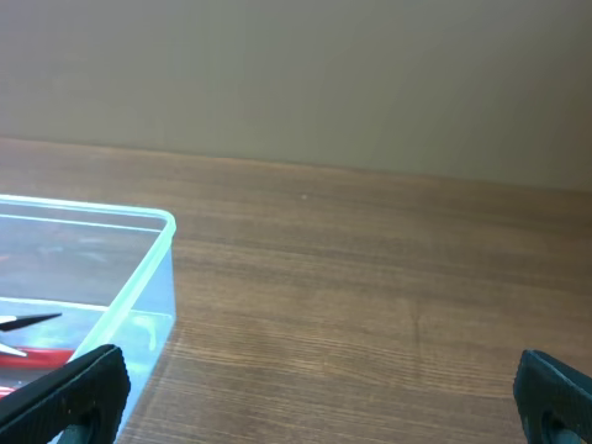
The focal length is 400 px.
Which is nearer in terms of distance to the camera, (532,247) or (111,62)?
(532,247)

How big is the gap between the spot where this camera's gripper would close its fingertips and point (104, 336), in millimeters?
152

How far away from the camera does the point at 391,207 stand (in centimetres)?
52.1

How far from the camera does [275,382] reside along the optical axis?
0.295 metres

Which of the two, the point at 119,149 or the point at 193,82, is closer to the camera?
the point at 193,82

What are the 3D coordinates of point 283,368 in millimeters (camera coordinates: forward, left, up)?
(306, 9, -111)

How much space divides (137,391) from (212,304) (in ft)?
0.315

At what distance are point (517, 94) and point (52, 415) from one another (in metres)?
0.620

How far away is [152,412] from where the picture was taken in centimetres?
27.4

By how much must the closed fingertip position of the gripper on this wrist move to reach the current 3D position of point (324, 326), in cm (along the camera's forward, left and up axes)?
(24.9, -2.0, -5.5)

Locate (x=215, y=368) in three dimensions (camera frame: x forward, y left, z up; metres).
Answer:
(0.305, 0.060, -0.110)

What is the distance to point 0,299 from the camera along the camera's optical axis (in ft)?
1.184

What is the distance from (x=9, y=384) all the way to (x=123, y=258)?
110 mm

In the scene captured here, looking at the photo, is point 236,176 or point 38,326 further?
point 236,176

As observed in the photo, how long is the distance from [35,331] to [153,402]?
0.128 metres

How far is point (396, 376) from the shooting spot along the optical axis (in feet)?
0.986

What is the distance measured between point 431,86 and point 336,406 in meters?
0.448

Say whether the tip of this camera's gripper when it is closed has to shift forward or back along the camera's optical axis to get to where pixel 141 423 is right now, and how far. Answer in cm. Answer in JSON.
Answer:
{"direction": "forward", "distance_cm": 17.2}

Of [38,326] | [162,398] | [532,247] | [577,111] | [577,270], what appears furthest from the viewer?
[577,111]

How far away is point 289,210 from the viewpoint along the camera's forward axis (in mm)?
509

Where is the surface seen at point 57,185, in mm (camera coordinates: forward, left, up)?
(542, 312, 48)

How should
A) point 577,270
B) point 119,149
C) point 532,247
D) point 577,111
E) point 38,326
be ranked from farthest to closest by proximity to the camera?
point 119,149
point 577,111
point 532,247
point 577,270
point 38,326

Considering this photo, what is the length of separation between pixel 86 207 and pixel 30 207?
4.5 centimetres

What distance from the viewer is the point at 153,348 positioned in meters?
0.312

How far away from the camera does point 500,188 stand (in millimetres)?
585

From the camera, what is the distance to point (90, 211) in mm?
303

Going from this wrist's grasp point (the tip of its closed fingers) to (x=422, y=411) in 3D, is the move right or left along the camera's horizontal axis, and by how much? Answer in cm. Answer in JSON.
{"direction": "right", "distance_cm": 8.4}
